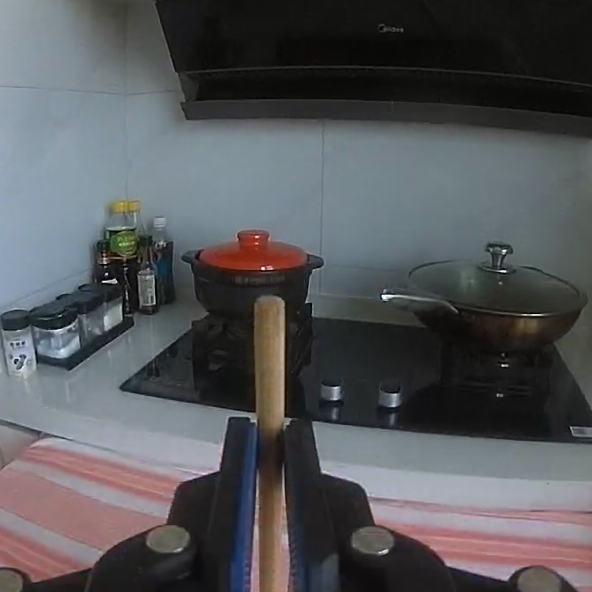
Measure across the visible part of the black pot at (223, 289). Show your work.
Physical size ≈ 19.7 cm
Opposite edges: (194, 283), (308, 286)
Size in pixels = √((308 − 194)² + (286 − 283)²) = 114 px
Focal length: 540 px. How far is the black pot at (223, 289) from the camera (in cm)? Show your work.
Distance = focal length × physical size / size in pixels = 540 × 19.7 / 114 = 93.3 cm
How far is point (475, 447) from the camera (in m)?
0.670
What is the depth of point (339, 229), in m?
1.166
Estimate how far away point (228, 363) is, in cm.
91.7
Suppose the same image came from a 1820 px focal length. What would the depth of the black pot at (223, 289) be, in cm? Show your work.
Distance = focal length × physical size / size in pixels = 1820 × 19.7 / 114 = 314.5 cm
